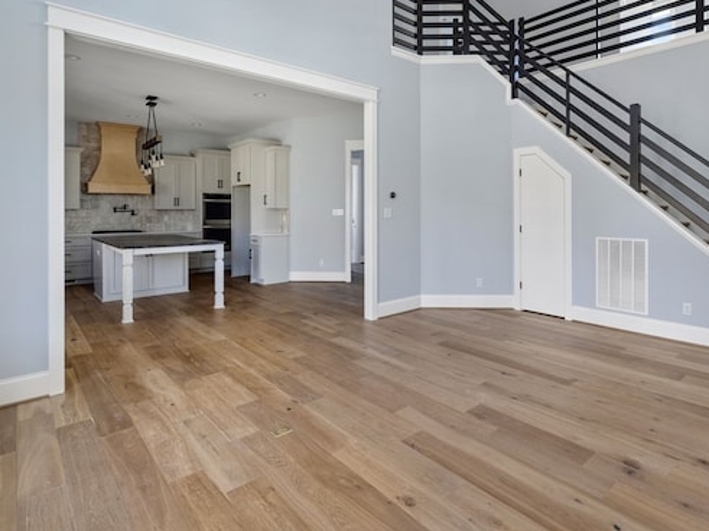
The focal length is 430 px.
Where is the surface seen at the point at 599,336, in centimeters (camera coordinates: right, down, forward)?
(238, 69, 391)

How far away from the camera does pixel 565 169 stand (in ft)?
14.8

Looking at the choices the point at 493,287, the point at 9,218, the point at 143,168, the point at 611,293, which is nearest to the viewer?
the point at 9,218

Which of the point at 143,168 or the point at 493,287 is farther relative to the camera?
the point at 143,168

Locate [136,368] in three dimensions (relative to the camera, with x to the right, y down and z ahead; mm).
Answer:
(-1667, 798, 3465)

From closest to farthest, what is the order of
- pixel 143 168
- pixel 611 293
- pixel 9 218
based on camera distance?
pixel 9 218
pixel 611 293
pixel 143 168

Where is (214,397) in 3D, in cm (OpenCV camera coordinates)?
(-89, 86, 286)

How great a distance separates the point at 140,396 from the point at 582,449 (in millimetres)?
2677

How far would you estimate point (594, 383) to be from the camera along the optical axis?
2847mm

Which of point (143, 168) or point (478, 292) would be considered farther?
point (143, 168)

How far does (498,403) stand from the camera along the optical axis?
2598mm

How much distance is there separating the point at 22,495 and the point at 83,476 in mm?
204

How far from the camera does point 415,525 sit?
5.21 ft

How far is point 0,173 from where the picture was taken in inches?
110

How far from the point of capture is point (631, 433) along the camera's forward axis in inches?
85.1

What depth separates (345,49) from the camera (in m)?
4.48

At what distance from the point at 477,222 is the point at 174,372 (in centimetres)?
369

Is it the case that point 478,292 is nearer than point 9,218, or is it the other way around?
point 9,218

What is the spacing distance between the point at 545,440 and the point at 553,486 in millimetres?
399

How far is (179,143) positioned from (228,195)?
138 centimetres

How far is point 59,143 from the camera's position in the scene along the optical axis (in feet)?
9.65

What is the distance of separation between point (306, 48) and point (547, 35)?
11.8 feet

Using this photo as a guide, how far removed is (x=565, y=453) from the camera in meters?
2.01
